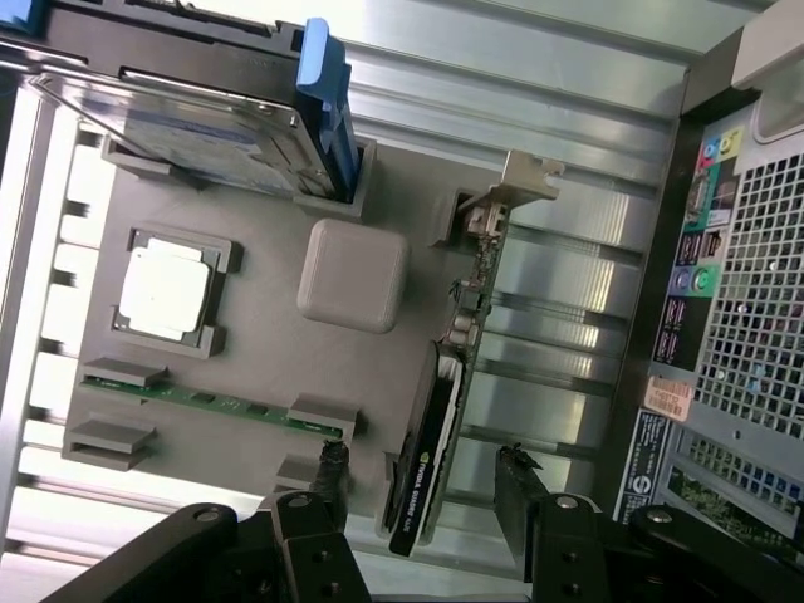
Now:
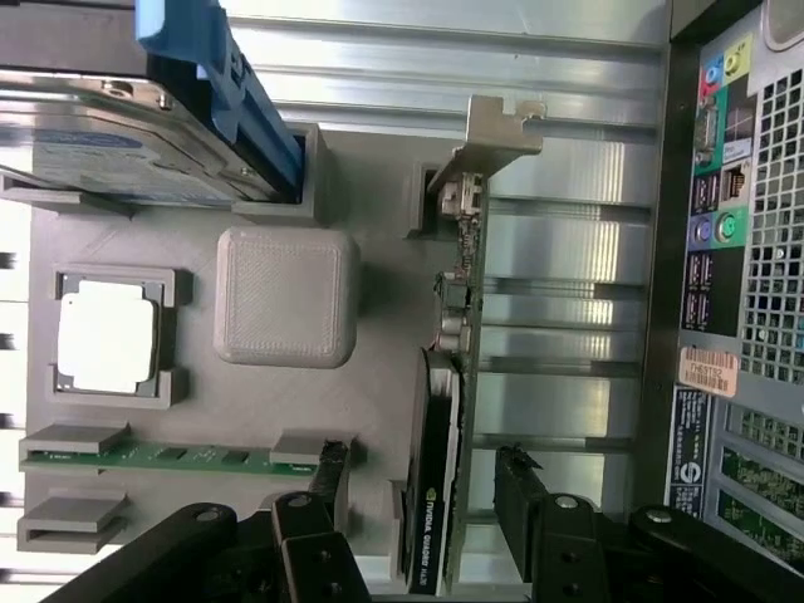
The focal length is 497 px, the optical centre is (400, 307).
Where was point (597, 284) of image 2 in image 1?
[587, 312]
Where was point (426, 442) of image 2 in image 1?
[428, 414]
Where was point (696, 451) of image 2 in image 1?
[649, 467]
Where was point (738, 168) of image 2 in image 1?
[717, 233]
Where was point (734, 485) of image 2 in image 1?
[677, 500]
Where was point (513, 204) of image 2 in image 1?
[527, 232]
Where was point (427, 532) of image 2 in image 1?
[416, 488]
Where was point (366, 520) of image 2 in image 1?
[357, 483]
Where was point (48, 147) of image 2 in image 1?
[176, 131]
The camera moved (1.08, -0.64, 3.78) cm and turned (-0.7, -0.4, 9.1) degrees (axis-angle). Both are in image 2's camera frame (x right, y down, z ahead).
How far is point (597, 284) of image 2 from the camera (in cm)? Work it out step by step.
Match in image 1: (587, 312)
Lens distortion: small
Corrected for the turn = (587, 312) rotated by (0.7, 0.4, -9.1) degrees = (589, 276)
Parallax in x = 589 - 597 = -8 px, too small to triangulate
Estimated depth ≈ 25.1 cm
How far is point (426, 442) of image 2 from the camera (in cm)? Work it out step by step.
Match in image 1: (428, 414)
Lens distortion: small
Corrected for the turn = (428, 414) rotated by (0.7, 0.4, -9.1) degrees = (447, 402)
Parallax in y = 402 - 442 = -40 px
Pixels from centre = 402 - 307 = 95 px
Depth = (focal length · move down - pixels from centre · move ahead) / parallax = (497 · (-0.64) - 95 · 3.78) / (-40) = (-318.08 - 359.1) / (-40) = -677.18 / (-40) = 16.9 cm
